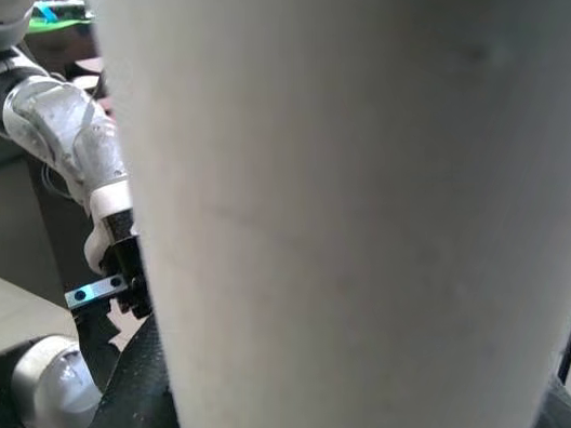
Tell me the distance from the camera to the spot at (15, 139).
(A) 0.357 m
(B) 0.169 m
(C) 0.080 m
A
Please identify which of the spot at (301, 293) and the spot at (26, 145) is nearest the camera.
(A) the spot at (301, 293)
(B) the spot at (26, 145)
A
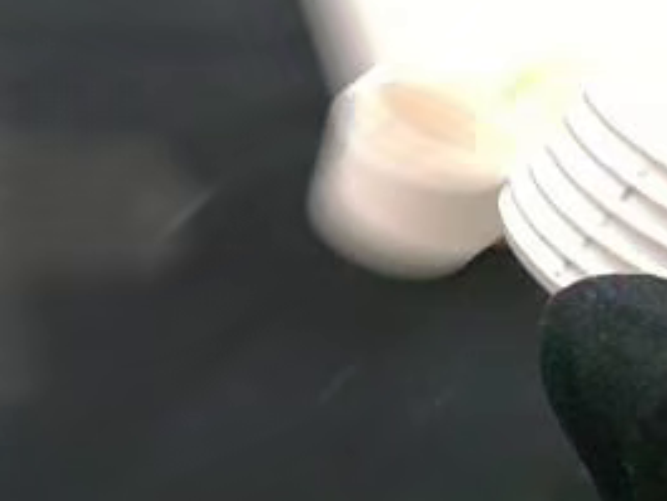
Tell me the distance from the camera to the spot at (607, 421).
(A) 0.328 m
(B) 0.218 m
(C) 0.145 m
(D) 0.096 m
D
